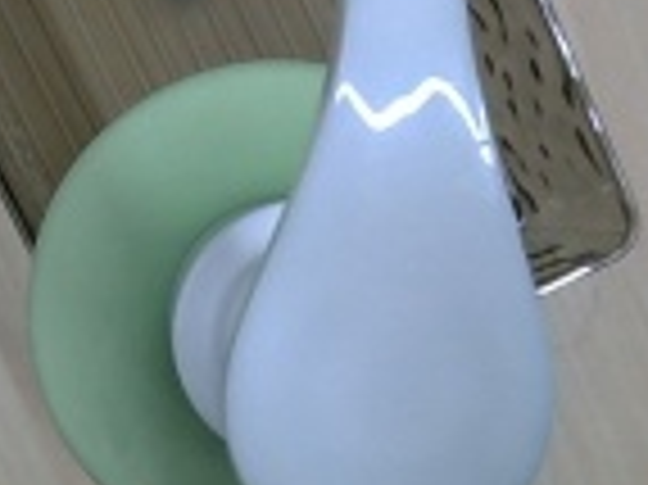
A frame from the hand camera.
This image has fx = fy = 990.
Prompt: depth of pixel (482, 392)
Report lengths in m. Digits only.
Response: 0.081

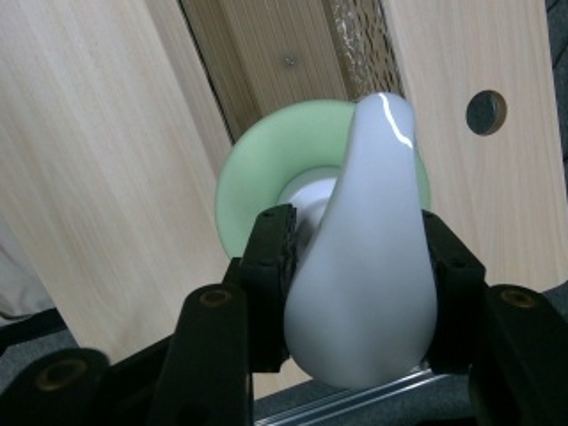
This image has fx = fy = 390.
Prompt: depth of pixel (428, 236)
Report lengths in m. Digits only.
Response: 0.090

